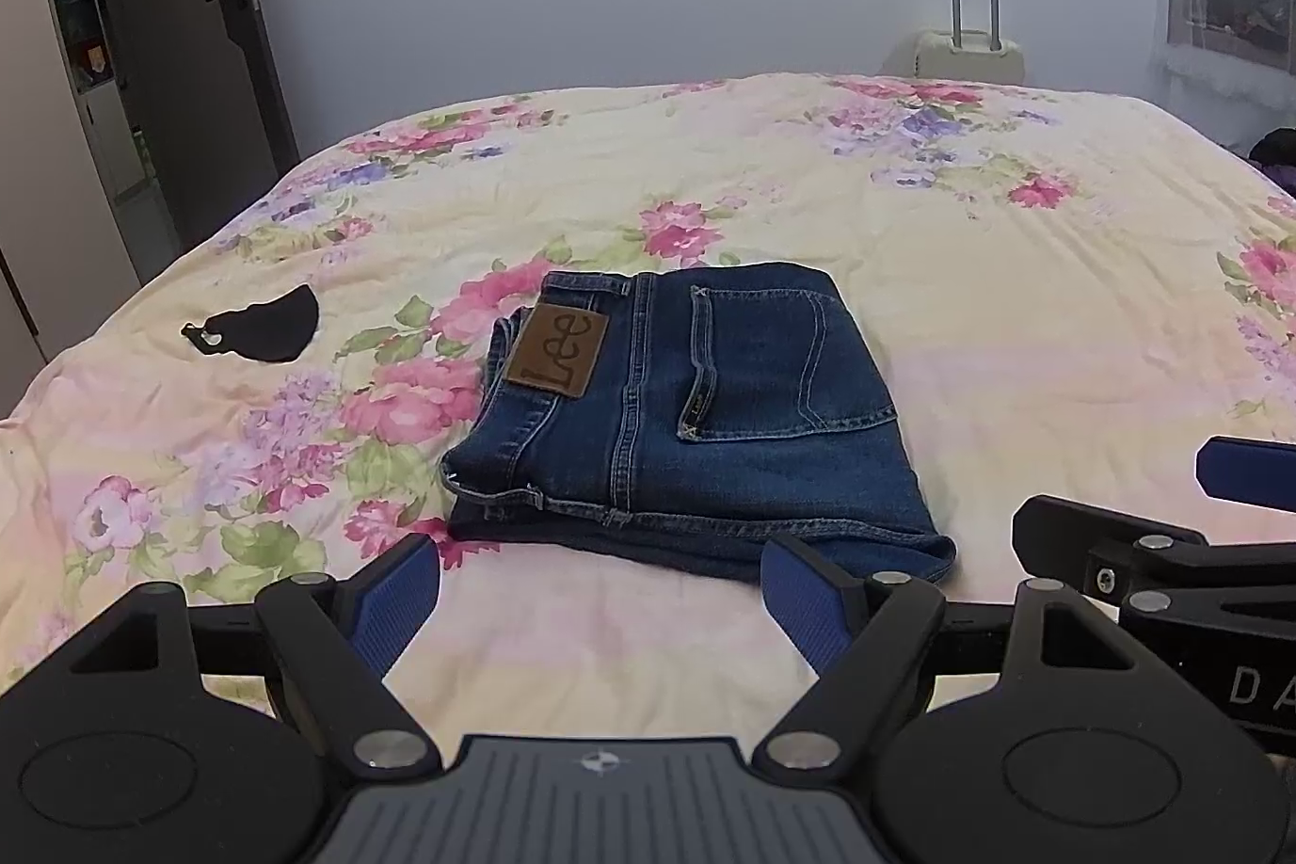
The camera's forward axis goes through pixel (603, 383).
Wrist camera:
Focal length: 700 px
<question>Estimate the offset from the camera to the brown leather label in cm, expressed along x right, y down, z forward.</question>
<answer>(-2.7, -2.0, 45.5)</answer>
